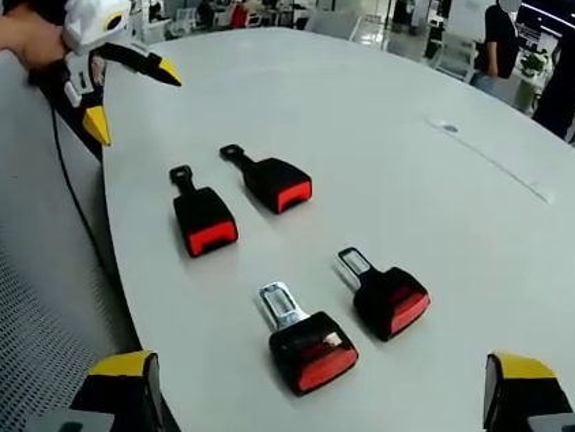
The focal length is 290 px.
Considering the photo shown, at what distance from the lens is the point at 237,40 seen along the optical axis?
1.13 meters

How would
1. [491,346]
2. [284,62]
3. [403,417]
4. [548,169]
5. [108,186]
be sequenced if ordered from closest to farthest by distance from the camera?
[403,417], [491,346], [108,186], [548,169], [284,62]

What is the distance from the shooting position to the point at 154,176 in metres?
0.36

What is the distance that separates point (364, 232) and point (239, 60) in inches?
30.17

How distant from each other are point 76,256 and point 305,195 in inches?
10.25

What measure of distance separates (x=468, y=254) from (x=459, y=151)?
0.973 feet

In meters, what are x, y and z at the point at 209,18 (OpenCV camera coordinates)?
(-1.386, -3.365, 3.929)

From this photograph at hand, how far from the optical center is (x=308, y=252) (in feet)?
0.89

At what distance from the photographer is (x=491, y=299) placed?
0.23 m

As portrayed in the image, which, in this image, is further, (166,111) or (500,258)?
(166,111)

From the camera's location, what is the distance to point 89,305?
205 mm

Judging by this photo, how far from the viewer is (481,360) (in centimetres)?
18.5

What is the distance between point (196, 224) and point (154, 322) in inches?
3.74

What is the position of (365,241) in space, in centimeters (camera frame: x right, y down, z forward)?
(8.0, 2.6, 28.6)

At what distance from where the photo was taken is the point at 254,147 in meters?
0.42

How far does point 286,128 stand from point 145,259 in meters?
0.32

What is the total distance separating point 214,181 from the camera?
0.35m

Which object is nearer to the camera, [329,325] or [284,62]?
[329,325]

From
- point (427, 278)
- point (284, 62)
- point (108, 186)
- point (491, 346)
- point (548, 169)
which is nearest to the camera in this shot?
point (491, 346)

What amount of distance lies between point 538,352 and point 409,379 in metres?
0.16

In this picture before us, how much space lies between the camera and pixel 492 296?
236 millimetres

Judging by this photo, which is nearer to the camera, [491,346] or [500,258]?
[491,346]

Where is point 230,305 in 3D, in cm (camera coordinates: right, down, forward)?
(-4.7, 7.3, 22.5)
